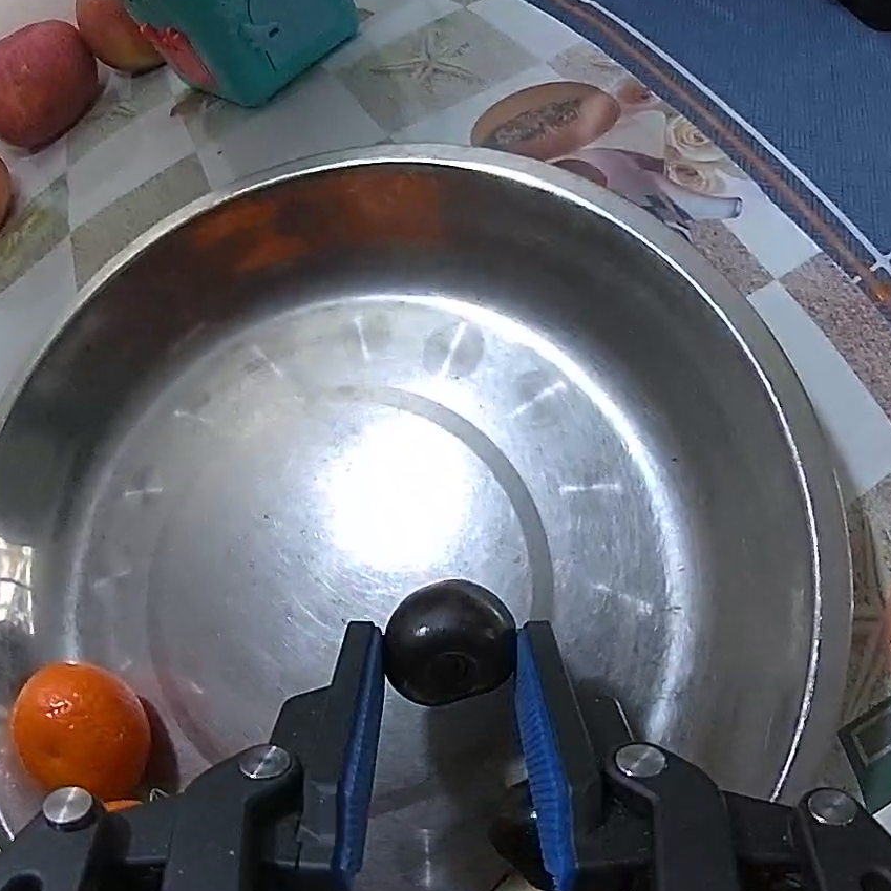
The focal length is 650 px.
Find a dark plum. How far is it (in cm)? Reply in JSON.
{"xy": [450, 642], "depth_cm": 11.7}
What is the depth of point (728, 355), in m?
0.127
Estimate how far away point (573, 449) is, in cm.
15.7
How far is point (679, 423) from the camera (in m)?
0.144
